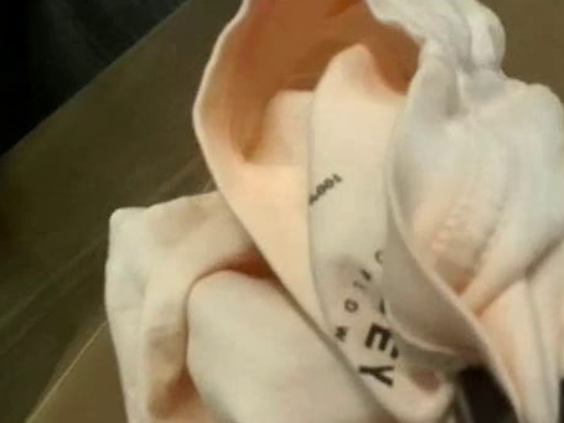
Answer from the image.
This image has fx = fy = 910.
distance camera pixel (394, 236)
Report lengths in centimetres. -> 16.0 centimetres
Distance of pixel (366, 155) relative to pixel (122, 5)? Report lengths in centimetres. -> 141.8 centimetres
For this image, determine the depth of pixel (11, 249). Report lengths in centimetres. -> 85.4 centimetres
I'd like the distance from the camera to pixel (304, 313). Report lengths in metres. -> 0.178 metres
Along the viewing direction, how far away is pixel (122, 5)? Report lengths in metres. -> 1.534 metres
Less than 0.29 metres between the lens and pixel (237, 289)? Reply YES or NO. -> YES
